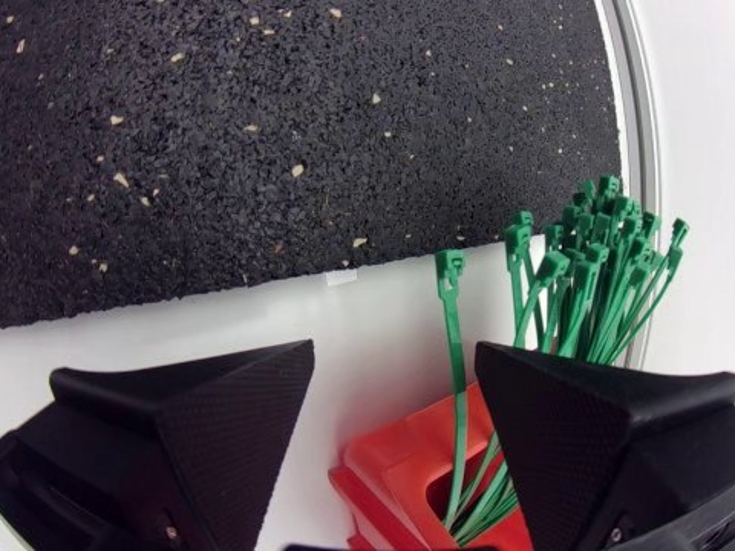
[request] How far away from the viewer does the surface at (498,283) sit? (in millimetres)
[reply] I'd estimate 205 mm.
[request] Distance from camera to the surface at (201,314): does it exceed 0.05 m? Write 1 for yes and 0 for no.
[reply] 1
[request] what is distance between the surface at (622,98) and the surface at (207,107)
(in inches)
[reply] Around 18.1 in.
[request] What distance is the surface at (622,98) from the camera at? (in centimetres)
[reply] Estimated at 30.9 cm.
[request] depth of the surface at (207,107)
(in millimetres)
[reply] 101 mm from the camera.
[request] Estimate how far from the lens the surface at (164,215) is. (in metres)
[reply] 0.101 m from the camera.
